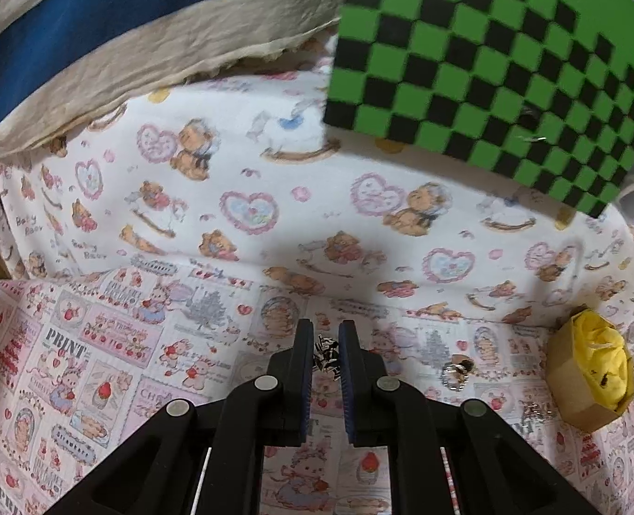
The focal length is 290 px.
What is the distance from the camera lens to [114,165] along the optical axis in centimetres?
14.8

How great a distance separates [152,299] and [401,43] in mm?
226

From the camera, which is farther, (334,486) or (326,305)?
(326,305)

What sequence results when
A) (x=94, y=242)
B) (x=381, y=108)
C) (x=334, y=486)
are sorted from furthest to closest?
(x=94, y=242)
(x=334, y=486)
(x=381, y=108)

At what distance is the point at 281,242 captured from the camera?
0.585ft

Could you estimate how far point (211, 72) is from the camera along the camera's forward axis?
0.451ft

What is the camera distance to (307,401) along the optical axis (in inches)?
3.03

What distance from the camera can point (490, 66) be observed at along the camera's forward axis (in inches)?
2.97

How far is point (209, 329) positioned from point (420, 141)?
17.2 cm

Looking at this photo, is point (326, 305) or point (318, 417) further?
point (326, 305)

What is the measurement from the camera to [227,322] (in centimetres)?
19.2

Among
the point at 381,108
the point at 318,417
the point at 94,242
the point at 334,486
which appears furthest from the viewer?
the point at 94,242

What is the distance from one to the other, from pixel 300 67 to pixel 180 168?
0.381ft

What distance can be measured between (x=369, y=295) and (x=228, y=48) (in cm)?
19.7

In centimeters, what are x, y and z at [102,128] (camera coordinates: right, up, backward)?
(-13.8, 8.2, -13.1)

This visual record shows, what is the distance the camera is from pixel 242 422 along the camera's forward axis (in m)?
0.06

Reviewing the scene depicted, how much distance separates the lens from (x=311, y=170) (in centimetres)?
14.3

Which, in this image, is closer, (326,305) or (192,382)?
(192,382)

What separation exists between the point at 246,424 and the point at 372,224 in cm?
12.7

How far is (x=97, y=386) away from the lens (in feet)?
0.45

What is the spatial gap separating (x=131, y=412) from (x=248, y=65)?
0.756 ft

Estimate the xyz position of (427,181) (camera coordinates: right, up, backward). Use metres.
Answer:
(0.058, 0.040, -0.139)

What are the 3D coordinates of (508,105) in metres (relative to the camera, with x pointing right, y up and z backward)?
(0.077, 0.062, -0.085)
